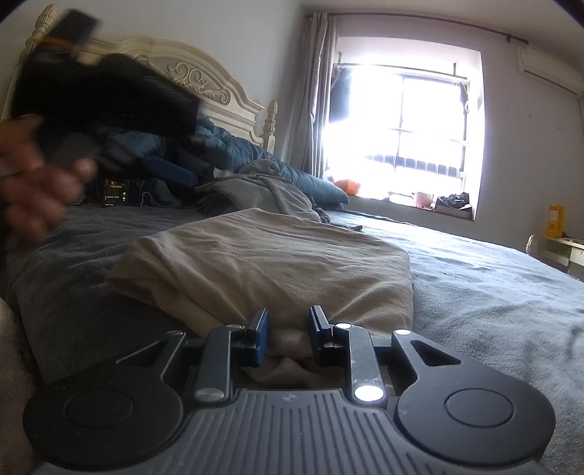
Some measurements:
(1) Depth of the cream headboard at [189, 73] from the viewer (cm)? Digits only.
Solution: 112.0
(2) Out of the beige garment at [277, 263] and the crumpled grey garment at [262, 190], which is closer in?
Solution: beige garment
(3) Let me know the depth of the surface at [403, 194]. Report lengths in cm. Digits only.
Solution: 248.6
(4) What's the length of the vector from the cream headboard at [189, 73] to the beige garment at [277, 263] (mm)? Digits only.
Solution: 1420
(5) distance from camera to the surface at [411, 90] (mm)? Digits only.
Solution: 2218
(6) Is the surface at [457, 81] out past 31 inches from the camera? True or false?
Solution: True.
